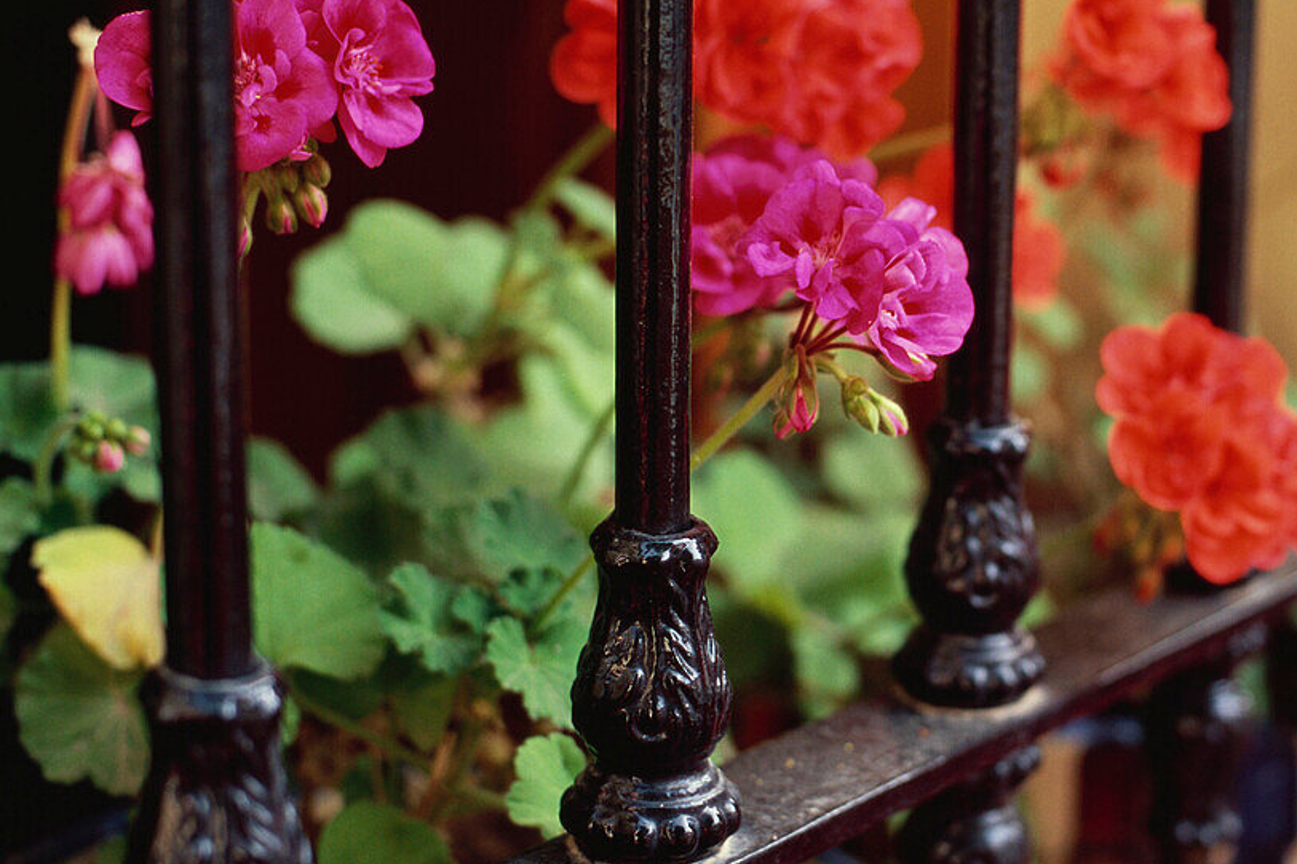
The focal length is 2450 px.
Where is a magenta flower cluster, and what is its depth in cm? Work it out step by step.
Position in the image: (299, 59)
Edge pixels: (95, 59), (433, 59)
Apparent size = 433 − 95 = 338 px
Actual size ≈ 7.6 cm
Distance = focal length × actual size / apparent size = 2450 × 7.6 / 338 = 55.1 cm
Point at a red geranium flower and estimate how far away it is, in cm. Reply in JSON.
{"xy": [1214, 444], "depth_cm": 68.6}
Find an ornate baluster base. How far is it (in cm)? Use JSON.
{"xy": [652, 703], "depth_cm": 56.7}
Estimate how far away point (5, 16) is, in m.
0.898
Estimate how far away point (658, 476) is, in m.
0.563
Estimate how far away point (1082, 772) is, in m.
0.940
